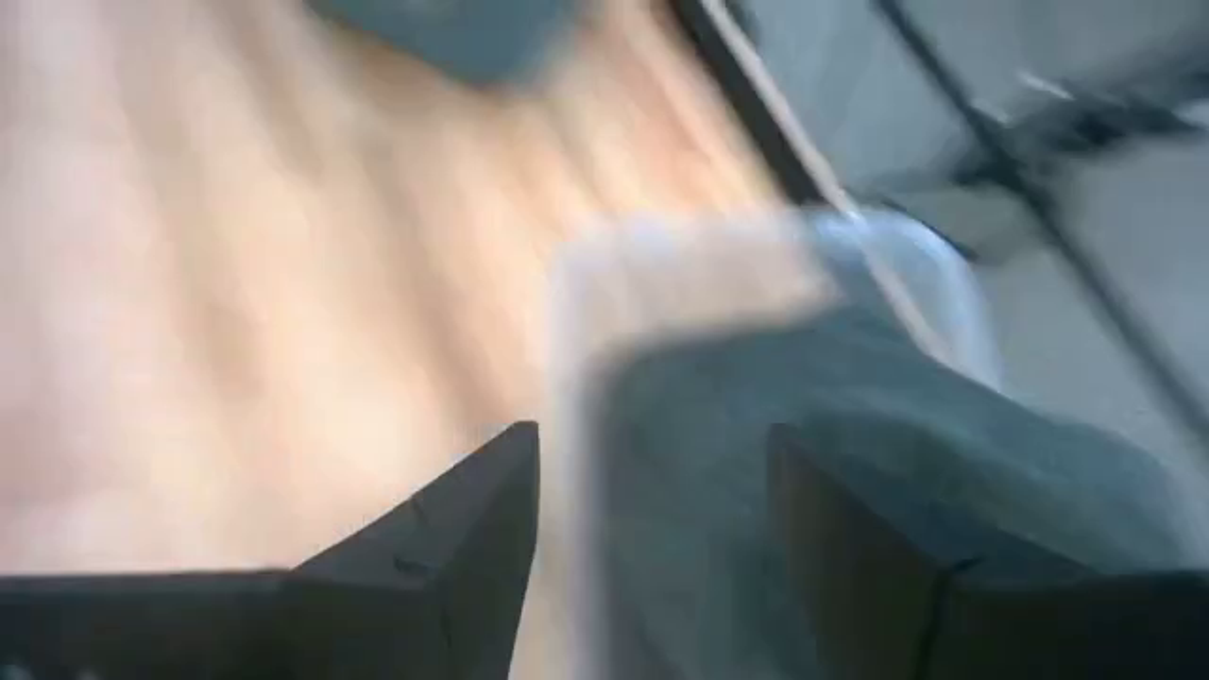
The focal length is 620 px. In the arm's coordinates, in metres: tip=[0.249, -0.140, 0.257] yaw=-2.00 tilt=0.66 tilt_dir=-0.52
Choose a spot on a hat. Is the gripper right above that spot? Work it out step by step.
Hat: at (852, 471)
Going straight down, the gripper lands at: (586, 508)
Error right in the picture ~ 0.023 m
Error up in the picture ~ -0.006 m (as if seen from straight overhead; perspective puts the point's pixel above the landing spot)
Picture right, in the arm's axes = (cos(yaw), sin(yaw)) = (cos(-2.00), sin(-2.00)) = (-0.416, -0.909)
Picture up, in the arm's axes = (-sin(yaw), cos(yaw)) = (0.909, -0.416)
Move = error right * picture right + error up * picture up = 0.023 * (-0.416, -0.909) + (-0.006) * (0.909, -0.416) = (-0.015, -0.018) m
Target = tip + move = (0.249, -0.140) + (-0.015, -0.018) = (0.234, -0.158) m
Length of the move = sqrt((-0.015)**2 + (-0.018)**2) = 0.023 m
Lined up (within 0.02 m)? 0.023 >= 0.02, so no
